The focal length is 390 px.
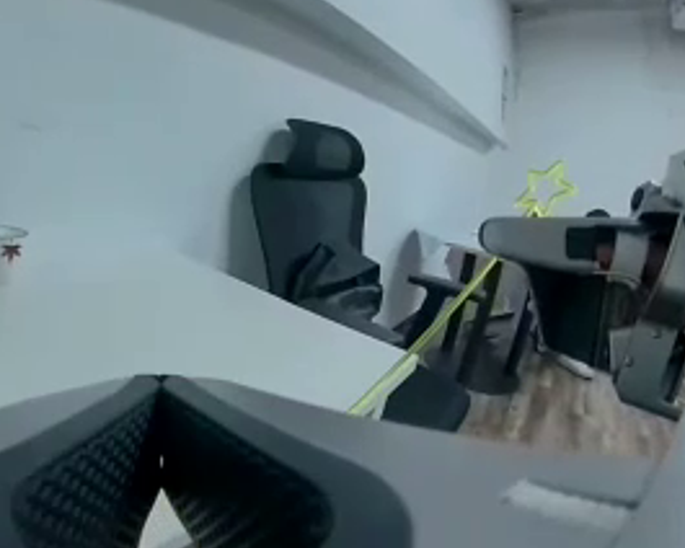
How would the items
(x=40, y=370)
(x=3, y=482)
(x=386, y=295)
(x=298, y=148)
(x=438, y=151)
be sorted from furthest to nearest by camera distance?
(x=438, y=151) → (x=386, y=295) → (x=298, y=148) → (x=40, y=370) → (x=3, y=482)

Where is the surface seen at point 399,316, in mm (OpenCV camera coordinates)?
(358, 267, 2679)

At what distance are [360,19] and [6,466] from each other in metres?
1.365

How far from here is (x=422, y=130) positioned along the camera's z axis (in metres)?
2.282

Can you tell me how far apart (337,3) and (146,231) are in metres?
0.843

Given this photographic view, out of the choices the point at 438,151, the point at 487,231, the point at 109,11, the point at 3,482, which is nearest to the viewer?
the point at 3,482

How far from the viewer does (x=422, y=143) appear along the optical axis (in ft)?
7.627

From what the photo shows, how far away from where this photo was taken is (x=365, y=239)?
189.7cm

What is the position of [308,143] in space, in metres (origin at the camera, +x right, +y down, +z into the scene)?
(-0.081, -0.374, 1.123)

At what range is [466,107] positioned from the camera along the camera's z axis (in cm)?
248.9

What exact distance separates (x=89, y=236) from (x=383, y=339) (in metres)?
0.630

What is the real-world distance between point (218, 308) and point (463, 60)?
7.601ft

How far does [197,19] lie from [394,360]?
2.757 feet

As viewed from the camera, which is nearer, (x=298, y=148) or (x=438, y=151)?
(x=298, y=148)

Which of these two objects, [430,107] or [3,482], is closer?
[3,482]

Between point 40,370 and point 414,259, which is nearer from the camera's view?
point 40,370

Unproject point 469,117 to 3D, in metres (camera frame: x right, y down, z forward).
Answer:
(0.942, -1.034, 2.792)

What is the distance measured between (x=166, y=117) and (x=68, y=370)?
2.030ft

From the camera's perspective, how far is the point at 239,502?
86 mm

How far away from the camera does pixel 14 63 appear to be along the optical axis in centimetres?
43.4

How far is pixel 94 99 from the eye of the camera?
0.599 m

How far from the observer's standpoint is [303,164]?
112.7 cm

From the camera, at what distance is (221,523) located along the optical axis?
91mm
